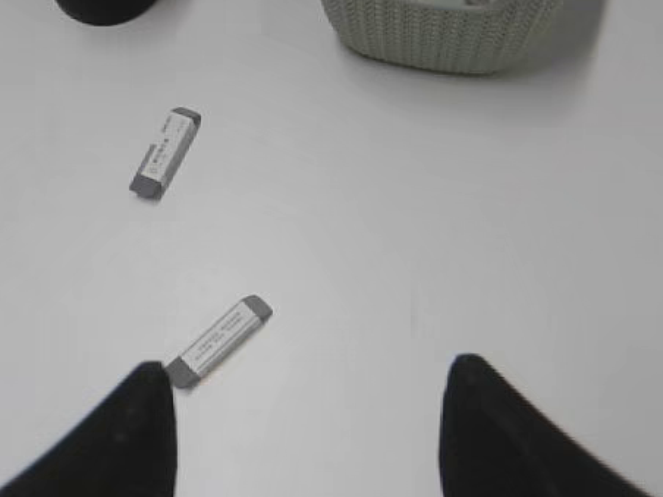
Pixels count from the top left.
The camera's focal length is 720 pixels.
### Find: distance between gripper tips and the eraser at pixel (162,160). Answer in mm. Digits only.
323

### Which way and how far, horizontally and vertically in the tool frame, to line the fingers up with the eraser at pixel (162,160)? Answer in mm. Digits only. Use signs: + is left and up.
(+82, -45)

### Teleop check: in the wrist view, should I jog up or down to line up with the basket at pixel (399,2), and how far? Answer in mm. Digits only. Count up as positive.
+43

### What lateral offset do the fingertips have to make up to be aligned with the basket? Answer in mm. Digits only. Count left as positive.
-50

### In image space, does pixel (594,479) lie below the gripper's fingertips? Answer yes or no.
Yes.

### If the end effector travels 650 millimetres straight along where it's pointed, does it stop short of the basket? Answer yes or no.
No.

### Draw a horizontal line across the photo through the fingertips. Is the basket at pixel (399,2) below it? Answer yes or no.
No.

